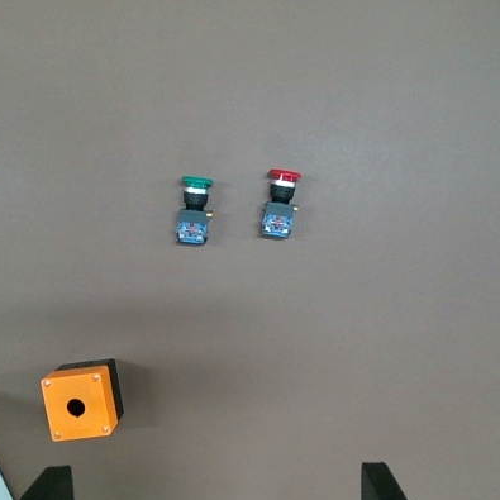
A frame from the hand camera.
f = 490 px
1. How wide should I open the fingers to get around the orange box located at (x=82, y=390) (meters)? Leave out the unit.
0.086
